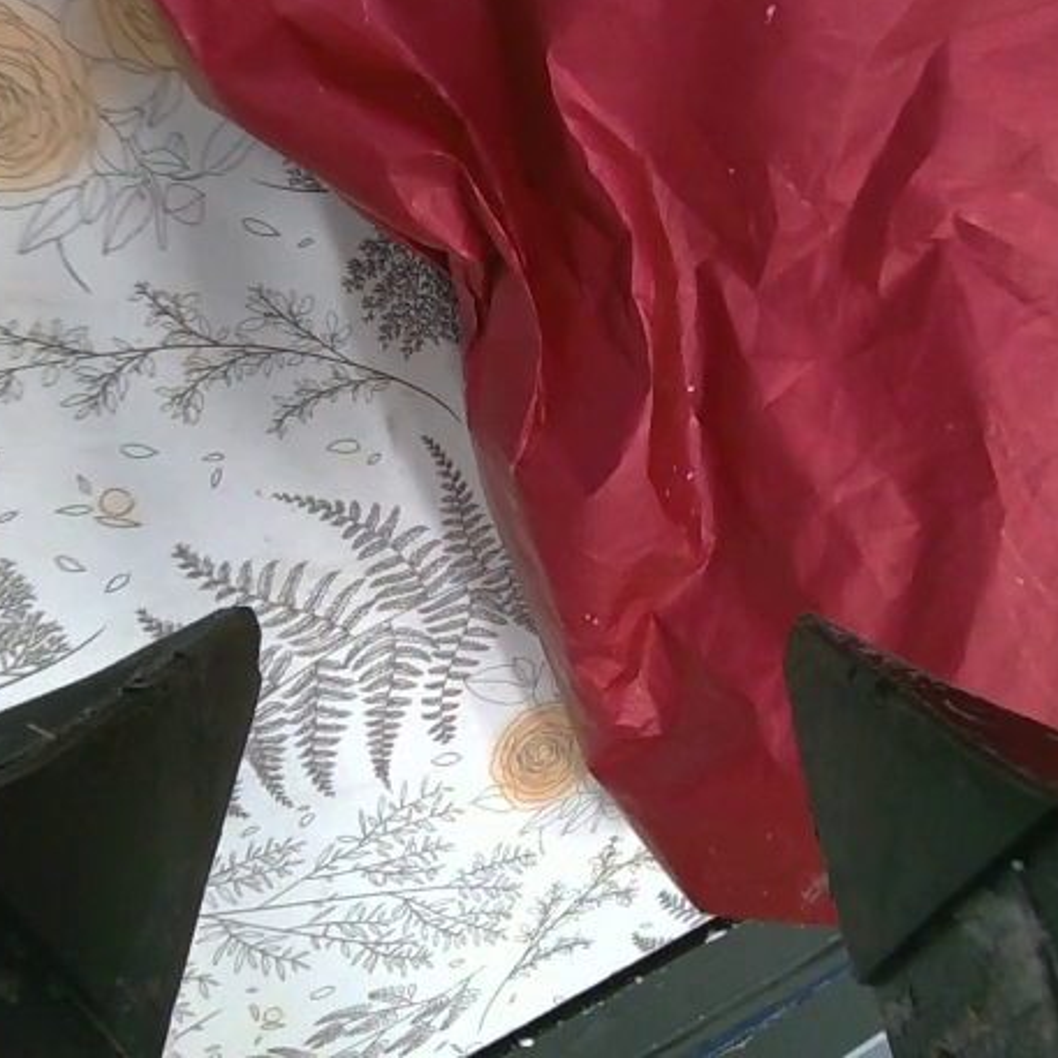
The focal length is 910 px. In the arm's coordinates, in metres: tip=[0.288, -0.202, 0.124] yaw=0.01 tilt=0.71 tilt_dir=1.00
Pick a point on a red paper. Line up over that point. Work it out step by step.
Red paper: pixel (855, 258)
Going straight down, the gripper lands at: (342, 474)
Error right in the image ≈ 0.075 m
Error up in the image ≈ 0.059 m
Image right, in the arm's axes = (cos(yaw), sin(yaw)) = (cos(0.01), sin(0.01)) = (1.000, 0.010)
Image up, in the arm's axes = (-sin(yaw), cos(yaw)) = (-0.010, 1.000)
Move = error right × image right + error up × image up = 0.075 × (1.000, 0.010) + 0.059 × (-0.010, 1.000) = (0.074, 0.060) m
Target = tip + move = (0.288, -0.202) + (0.074, 0.060) = (0.362, -0.142) m
Distance to move = √(0.074² + 0.060²) = 0.095 m
Already lined up (within 0.02 m)? 0.095 ≥ 0.02, so no
